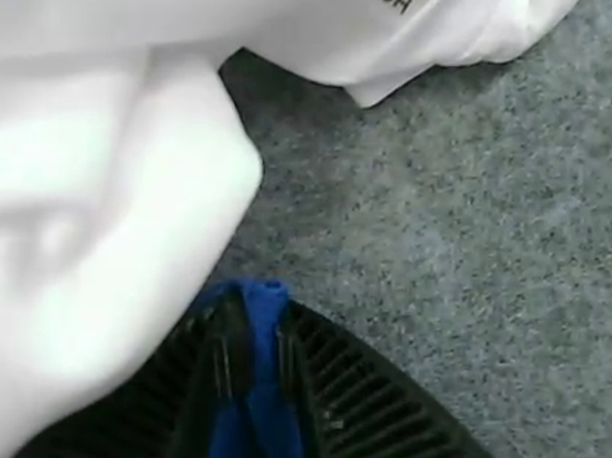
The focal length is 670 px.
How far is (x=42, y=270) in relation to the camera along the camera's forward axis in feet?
0.257

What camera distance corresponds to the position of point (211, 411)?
112 millimetres

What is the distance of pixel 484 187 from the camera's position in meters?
0.144

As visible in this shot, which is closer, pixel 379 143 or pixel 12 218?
pixel 12 218

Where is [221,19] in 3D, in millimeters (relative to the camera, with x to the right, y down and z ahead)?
(-11, -27, 84)

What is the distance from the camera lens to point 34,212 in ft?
0.246

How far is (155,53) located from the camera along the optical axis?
89mm

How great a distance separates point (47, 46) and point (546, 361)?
12.3 centimetres

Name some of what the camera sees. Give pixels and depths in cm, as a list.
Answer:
- white shirt [25, 80]: 7.3 cm

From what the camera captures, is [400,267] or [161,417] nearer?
[161,417]

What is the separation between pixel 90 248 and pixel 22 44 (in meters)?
0.025

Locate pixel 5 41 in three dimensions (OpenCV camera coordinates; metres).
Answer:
(-0.032, -0.020, 0.070)

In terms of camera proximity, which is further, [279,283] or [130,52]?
[279,283]

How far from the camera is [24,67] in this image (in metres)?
0.073

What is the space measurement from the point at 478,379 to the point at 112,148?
3.93 inches

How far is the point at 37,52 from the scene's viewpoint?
7.3 cm

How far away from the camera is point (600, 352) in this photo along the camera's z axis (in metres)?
0.153

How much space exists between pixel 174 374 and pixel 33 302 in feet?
0.106
